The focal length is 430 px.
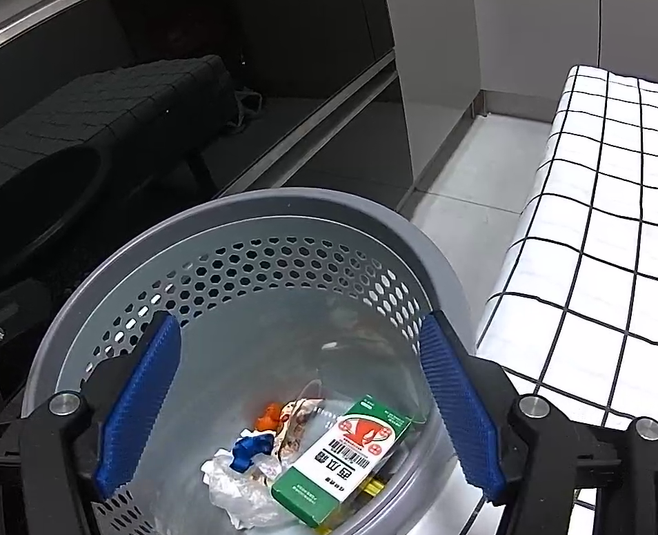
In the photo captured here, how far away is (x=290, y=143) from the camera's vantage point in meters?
0.509

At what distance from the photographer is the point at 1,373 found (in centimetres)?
28.2

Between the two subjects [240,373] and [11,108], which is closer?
[11,108]

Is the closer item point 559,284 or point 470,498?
point 470,498

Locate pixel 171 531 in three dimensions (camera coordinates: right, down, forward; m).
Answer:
(-0.113, 0.204, 0.261)

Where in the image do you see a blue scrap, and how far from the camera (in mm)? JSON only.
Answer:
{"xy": [249, 448], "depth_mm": 371}

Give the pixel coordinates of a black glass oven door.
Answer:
(90, 96)

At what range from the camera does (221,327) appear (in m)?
0.360

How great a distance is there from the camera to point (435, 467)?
0.149 meters

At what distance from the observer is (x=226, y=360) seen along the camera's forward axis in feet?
1.240

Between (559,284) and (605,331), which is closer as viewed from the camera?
(605,331)

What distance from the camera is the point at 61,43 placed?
0.248 m

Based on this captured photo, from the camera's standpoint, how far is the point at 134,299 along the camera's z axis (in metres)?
0.302

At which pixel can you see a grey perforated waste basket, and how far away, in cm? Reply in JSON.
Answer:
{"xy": [270, 206], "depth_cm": 30.2}

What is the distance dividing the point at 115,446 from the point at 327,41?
552mm

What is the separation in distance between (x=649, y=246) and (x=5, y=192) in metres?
0.460

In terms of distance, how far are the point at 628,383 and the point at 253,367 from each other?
1.044ft

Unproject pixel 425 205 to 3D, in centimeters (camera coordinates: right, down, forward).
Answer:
(22.1, -13.8, 94.1)

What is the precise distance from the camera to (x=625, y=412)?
0.157 metres

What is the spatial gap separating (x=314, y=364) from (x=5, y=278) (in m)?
0.288
